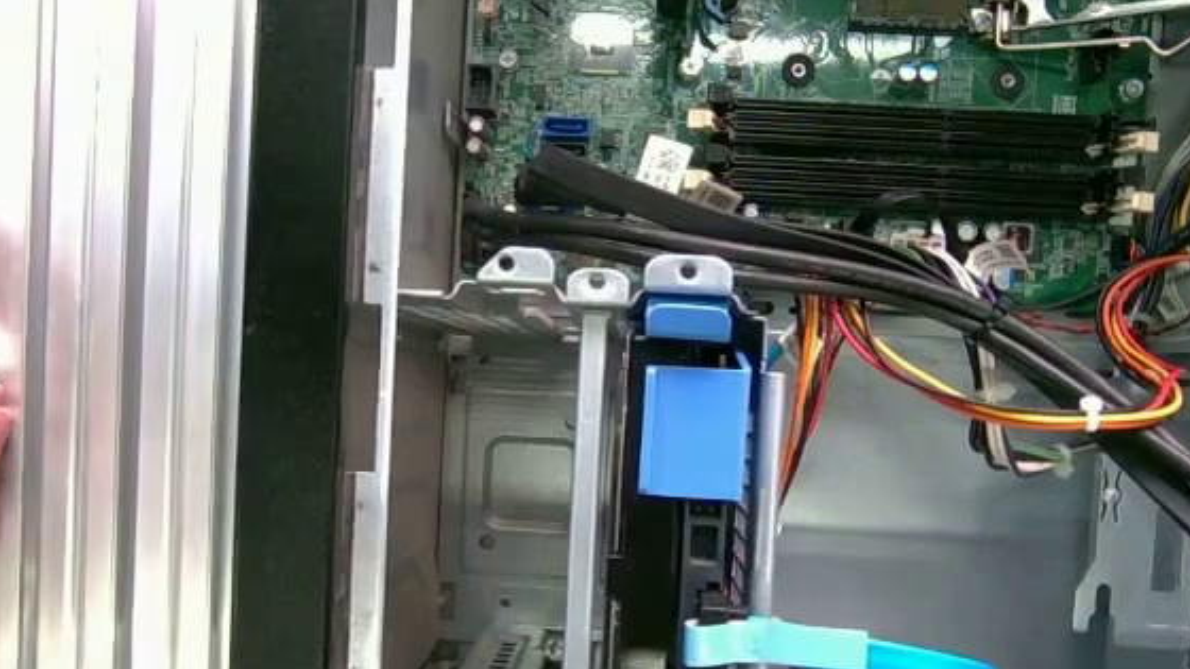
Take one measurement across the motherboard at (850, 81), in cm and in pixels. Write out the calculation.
Real size ~ 24.5 cm
Edge pixels: (469, 40), (1143, 113)
Size in pixels = sqrt((1143 - 469)**2 + (113 - 40)**2) = 678 px
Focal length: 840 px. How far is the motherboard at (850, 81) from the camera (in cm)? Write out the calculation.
Distance from the camera = focal length * real size / size in pixels = 840 * 24.5 / 678 = 30.4 cm
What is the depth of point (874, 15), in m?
0.30
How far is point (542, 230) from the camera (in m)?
0.26
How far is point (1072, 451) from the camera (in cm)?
28.8
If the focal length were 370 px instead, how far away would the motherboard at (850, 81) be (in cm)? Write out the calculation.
Distance from the camera = focal length * real size / size in pixels = 370 * 24.5 / 678 = 13.4 cm
